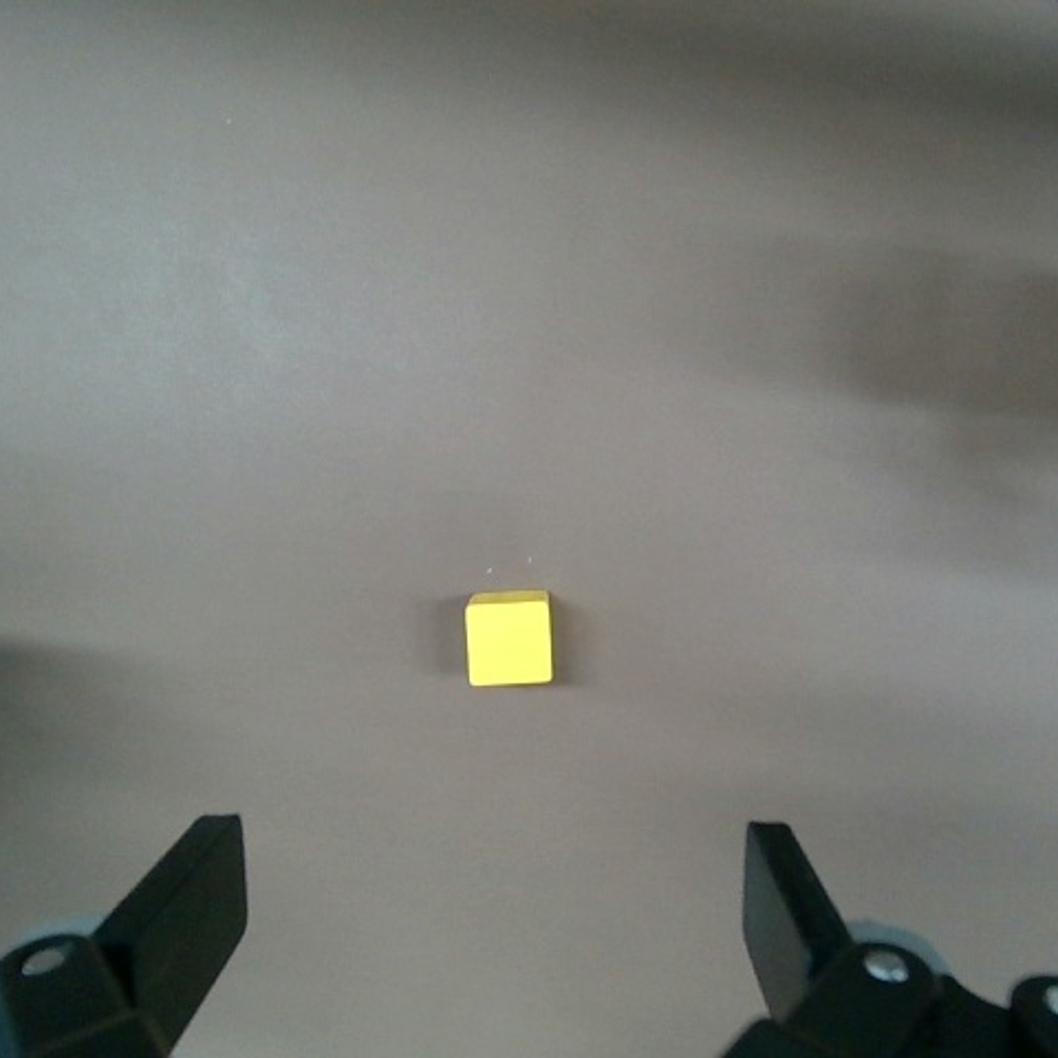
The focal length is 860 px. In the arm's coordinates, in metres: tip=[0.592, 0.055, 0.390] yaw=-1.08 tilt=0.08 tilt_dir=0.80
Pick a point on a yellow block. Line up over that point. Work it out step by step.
Yellow block: at (505, 622)
Spot straight below the gripper: (549, 606)
Offset right in the picture ≈ -0.026 m
Offset up in the picture ≈ -0.009 m
Picture right, in the arm's axes = (cos(yaw), sin(yaw)) = (cos(-1.08), sin(-1.08)) = (0.471, -0.882)
Picture up, in the arm's axes = (-sin(yaw), cos(yaw)) = (0.882, 0.471)
Move = offset right × picture right + offset up × picture up = -0.026 × (0.471, -0.882) + (-0.009) × (0.882, 0.471) = (-0.020, 0.019) m
Goal = tip + move = (0.592, 0.055) + (-0.020, 0.019) = (0.572, 0.074) m
Distance to move = √((-0.020)² + 0.019²) = 0.028 m
Lined up already (within 0.02 m)? 0.028 ≥ 0.02, so no
